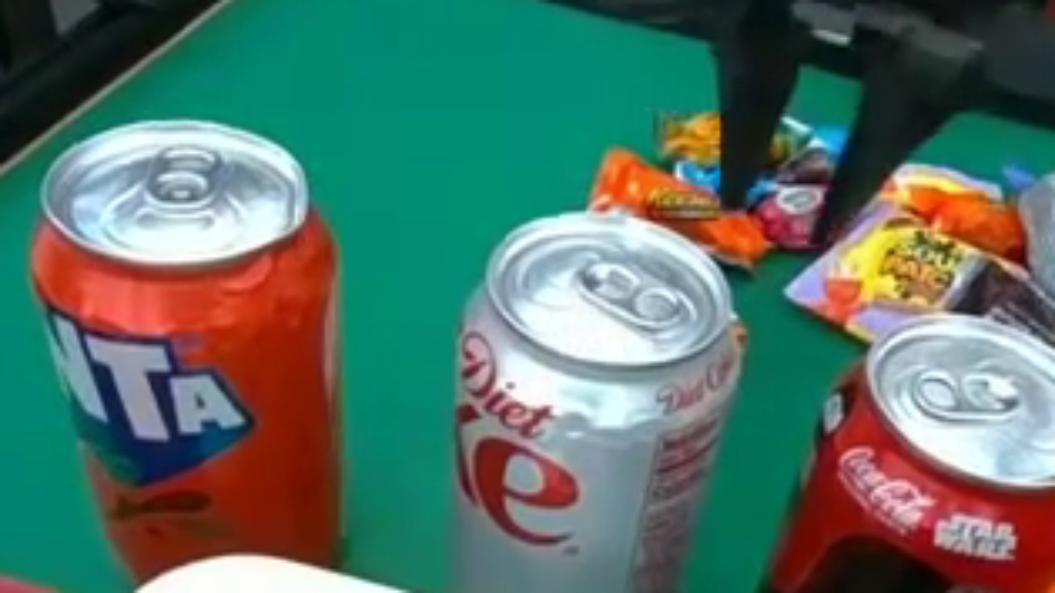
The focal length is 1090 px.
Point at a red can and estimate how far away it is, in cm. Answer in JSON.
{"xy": [932, 527], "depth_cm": 22.2}
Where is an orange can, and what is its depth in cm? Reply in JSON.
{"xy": [185, 340], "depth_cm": 22.7}
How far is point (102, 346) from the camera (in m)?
0.226
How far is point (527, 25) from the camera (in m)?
0.595
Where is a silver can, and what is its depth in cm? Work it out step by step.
Location: (594, 430)
Endpoints: (457, 387), (715, 460)
Size in pixels = √((715 − 457)² + (460 − 387)²) = 268 px
Physical size ≈ 5.9 cm
Depth = focal length × physical size ÷ size in pixels = 1090 × 5.9 ÷ 268 = 24.0 cm
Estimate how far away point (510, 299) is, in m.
0.232
